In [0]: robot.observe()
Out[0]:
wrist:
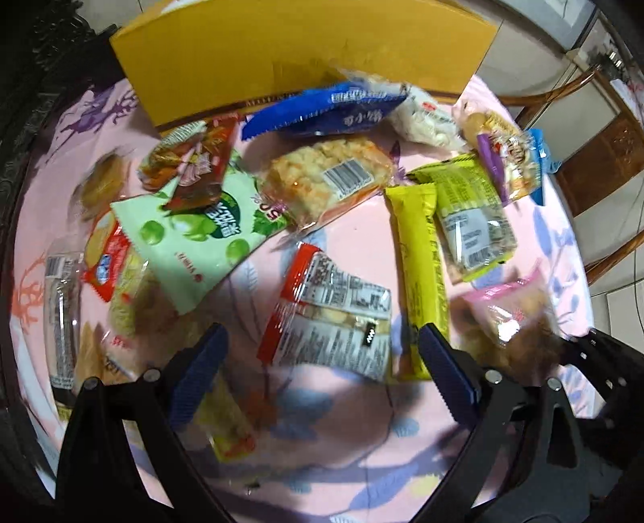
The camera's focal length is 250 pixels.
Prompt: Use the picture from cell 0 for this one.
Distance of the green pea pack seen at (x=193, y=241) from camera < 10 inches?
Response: Yes

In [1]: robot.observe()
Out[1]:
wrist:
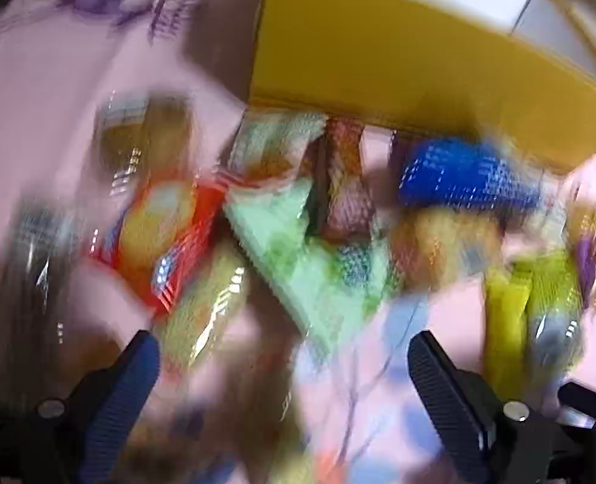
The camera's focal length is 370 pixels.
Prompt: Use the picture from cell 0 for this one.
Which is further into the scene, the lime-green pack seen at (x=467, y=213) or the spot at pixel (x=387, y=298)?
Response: The lime-green pack seen at (x=467, y=213)

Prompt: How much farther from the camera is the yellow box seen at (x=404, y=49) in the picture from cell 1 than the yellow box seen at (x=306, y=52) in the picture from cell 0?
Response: 2.1 inches

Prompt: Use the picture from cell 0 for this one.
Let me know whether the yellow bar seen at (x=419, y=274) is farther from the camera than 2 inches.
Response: Yes

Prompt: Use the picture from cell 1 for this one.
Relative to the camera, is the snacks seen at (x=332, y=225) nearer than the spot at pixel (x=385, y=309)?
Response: Yes

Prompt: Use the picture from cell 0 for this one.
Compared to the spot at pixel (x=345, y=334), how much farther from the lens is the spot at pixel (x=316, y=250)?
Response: 0.9 inches

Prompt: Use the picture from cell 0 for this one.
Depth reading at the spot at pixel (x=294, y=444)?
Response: 4.8 inches

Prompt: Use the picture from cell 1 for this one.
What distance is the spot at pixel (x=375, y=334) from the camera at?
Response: 8.3 inches

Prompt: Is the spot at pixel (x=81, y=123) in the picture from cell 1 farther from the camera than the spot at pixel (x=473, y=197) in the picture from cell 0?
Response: Yes

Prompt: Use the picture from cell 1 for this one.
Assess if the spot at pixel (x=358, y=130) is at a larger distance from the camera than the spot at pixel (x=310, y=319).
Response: Yes

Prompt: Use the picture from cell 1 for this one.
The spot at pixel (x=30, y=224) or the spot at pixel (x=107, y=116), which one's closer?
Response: The spot at pixel (x=30, y=224)

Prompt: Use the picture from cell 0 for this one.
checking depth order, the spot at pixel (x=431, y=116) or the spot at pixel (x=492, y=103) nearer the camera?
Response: The spot at pixel (x=431, y=116)

